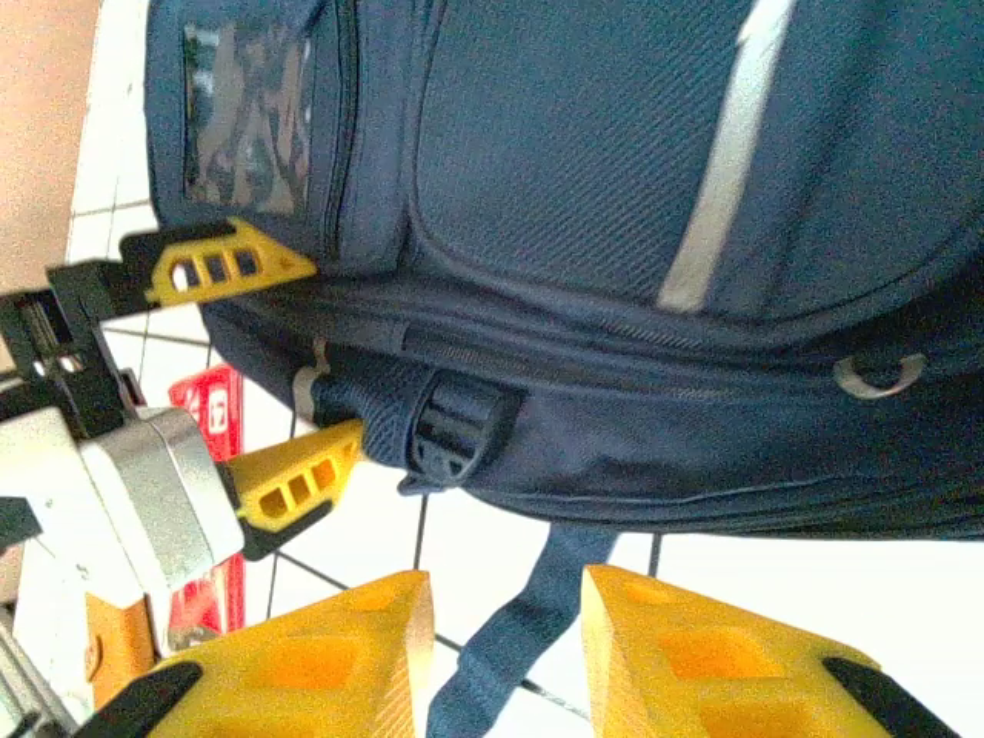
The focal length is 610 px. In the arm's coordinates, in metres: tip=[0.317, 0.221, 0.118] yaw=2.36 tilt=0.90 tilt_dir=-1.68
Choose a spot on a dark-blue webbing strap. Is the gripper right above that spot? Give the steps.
Dark-blue webbing strap: pixel (492, 684)
Spot straight below the gripper: (726, 547)
Offset right in the picture ≈ -0.079 m
Offset up in the picture ≈ -0.048 m
Picture right, in the arm's axes = (cos(yaw), sin(yaw)) = (cos(2.36), sin(2.36)) = (-0.710, 0.704)
Picture up, in the arm's axes = (-sin(yaw), cos(yaw)) = (-0.704, -0.710)
Move = offset right · picture right + offset up · picture up = -0.079 · (-0.710, 0.704) + (-0.048) · (-0.704, -0.710) = (0.090, -0.022) m
Goal = tip + move = (0.317, 0.221) + (0.090, -0.022) = (0.407, 0.199) m
Distance to move = √(0.090² + (-0.022)²) = 0.093 m
Lined up (within 0.02 m)? 0.093 ≥ 0.02, so no
